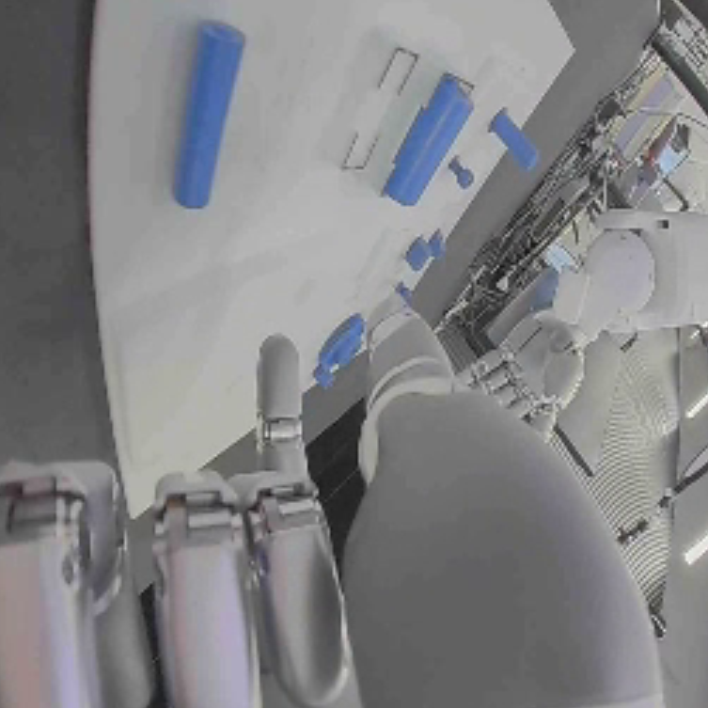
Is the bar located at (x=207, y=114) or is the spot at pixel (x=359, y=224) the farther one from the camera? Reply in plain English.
The spot at pixel (x=359, y=224).
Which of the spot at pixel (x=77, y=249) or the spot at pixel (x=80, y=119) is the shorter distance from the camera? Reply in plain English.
The spot at pixel (x=80, y=119), it seems.
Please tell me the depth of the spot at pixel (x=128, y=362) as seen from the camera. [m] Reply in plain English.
That's 0.175 m.
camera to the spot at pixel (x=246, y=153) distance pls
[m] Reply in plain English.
0.153 m from the camera.
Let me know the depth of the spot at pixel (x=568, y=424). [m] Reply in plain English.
About 0.769 m.
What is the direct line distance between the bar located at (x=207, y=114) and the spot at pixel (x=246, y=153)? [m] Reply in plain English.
About 0.044 m, straight-line.
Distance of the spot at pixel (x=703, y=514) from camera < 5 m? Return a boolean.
True
